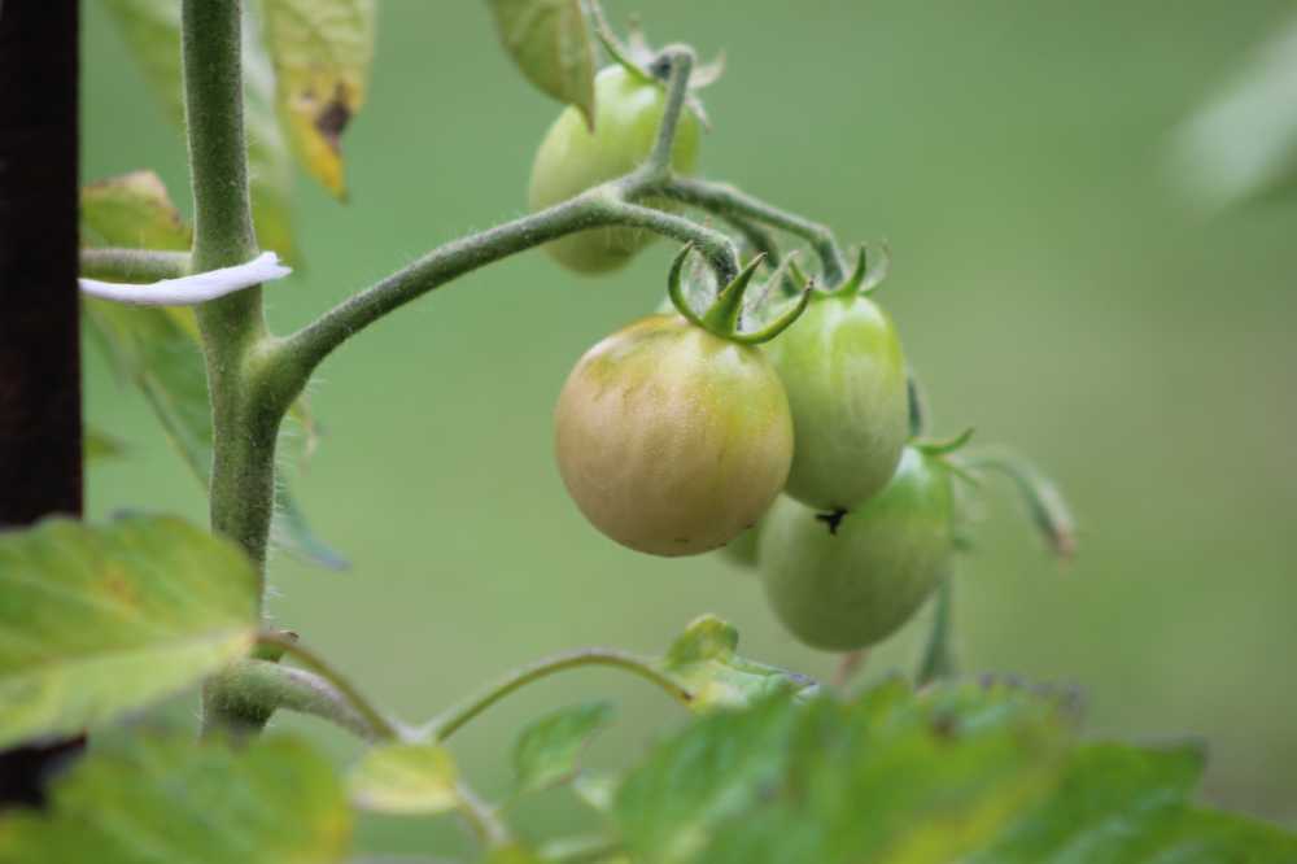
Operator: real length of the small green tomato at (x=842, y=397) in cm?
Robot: About 3.9 cm.
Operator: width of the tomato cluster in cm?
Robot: About 5.4 cm.
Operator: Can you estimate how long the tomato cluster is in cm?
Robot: About 9.0 cm.
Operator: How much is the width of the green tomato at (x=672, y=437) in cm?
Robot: About 3.2 cm.
